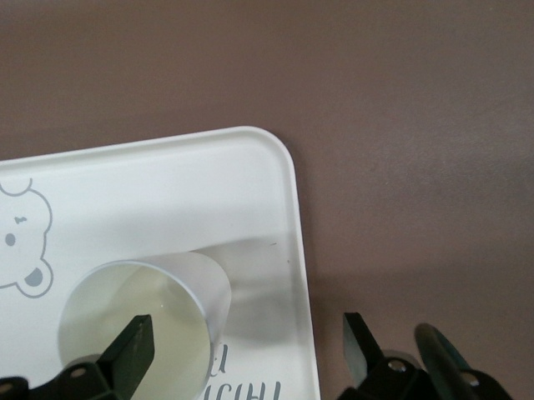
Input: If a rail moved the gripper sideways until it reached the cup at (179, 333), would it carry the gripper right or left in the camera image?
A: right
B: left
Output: B
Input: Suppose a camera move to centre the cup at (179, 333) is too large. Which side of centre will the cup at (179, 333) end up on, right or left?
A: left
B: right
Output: B
